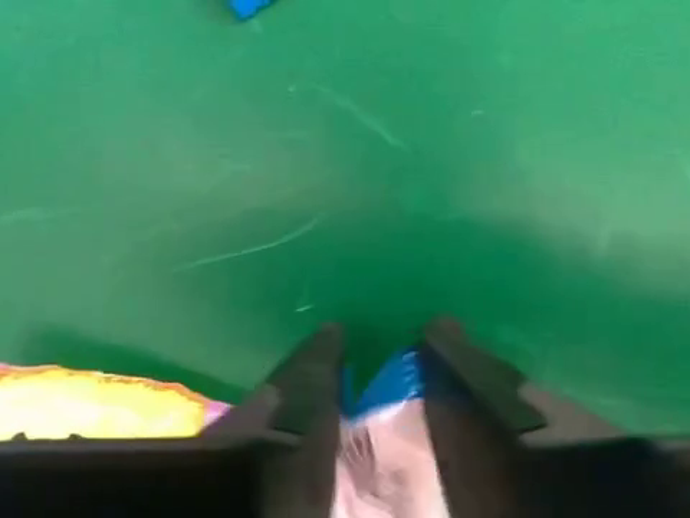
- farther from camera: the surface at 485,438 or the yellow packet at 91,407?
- The yellow packet at 91,407
